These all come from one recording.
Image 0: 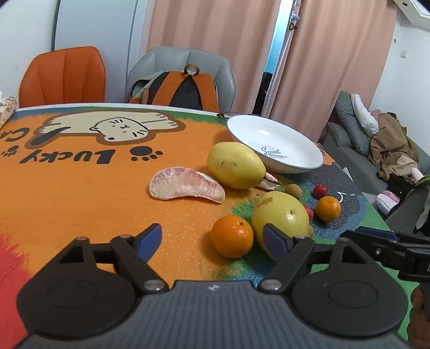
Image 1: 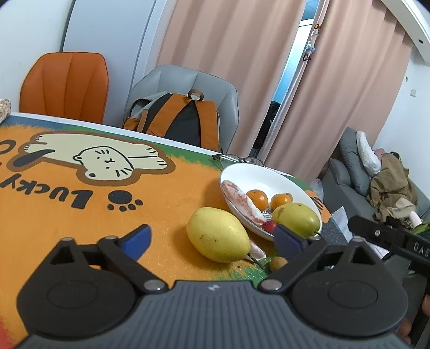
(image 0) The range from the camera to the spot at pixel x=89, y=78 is 0.754 m.
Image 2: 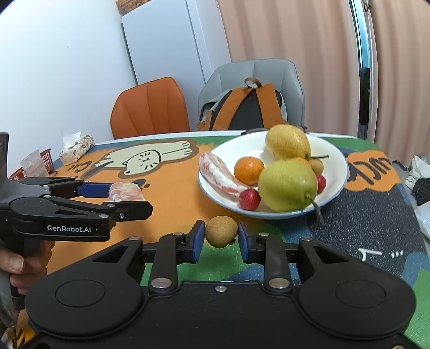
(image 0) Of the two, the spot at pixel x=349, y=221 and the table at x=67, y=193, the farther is the spot at pixel x=349, y=221.
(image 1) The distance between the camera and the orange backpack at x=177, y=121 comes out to 0.687 m.
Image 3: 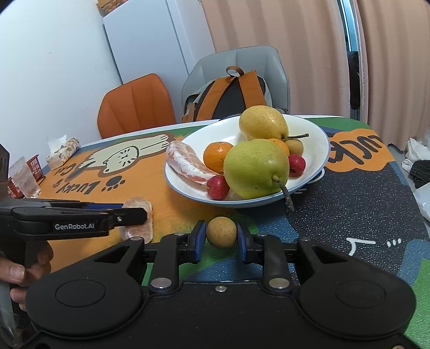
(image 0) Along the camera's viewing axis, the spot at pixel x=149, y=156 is 0.302 m out.
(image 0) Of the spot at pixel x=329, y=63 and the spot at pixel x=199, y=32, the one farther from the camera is the spot at pixel x=329, y=63.
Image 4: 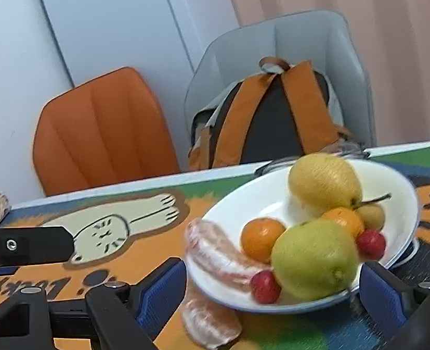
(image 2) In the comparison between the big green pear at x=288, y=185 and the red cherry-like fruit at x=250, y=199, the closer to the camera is the big green pear.
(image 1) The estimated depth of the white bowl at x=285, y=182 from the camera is 0.414 m.
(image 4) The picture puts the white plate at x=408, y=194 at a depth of 0.298 m.
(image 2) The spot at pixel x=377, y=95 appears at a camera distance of 1.014 m.
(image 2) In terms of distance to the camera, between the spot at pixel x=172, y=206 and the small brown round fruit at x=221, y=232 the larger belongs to the spot at pixel x=172, y=206.
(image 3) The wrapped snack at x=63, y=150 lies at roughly 0.560 m from the camera.
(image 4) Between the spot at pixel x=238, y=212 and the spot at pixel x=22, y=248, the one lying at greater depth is the spot at pixel x=238, y=212.
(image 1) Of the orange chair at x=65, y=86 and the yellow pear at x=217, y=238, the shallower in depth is the yellow pear.
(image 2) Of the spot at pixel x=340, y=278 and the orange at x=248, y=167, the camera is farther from the orange at x=248, y=167.
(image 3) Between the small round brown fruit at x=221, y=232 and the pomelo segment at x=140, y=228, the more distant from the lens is the pomelo segment.
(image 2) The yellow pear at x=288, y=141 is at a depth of 0.274 m.
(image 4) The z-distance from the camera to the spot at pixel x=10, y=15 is 1.126 m.
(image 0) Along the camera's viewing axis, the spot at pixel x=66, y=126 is 0.328 m out.
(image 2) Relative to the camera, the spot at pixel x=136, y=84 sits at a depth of 1.180 m.
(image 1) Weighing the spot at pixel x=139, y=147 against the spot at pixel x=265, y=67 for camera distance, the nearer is the spot at pixel x=139, y=147.
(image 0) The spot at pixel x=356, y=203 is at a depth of 0.325 m.
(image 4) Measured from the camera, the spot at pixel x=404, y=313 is 0.085 m away.
